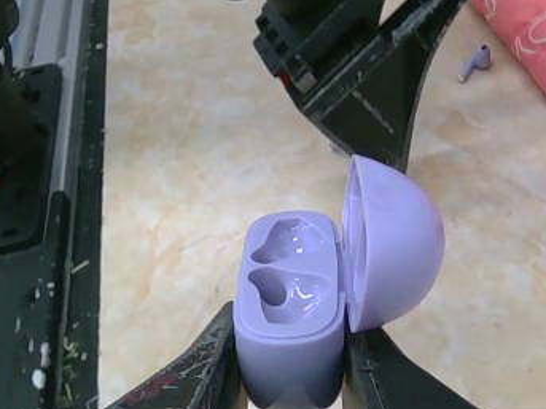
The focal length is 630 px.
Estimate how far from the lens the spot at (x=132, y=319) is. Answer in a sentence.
The spot at (x=132, y=319) has a depth from the camera of 0.361 m.
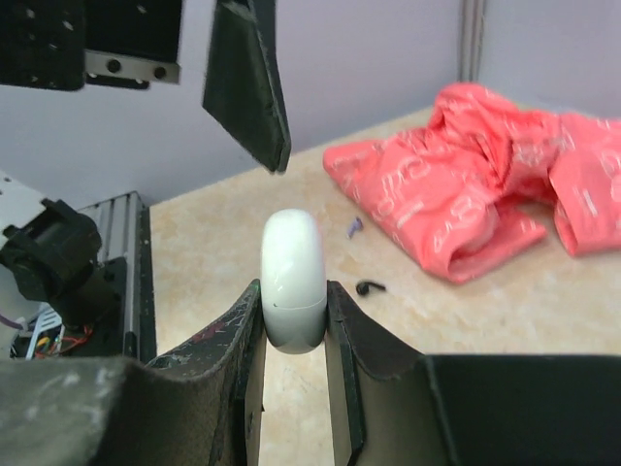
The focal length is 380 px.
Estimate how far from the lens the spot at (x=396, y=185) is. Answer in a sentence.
The spot at (x=396, y=185) has a depth from the camera of 0.455 m.
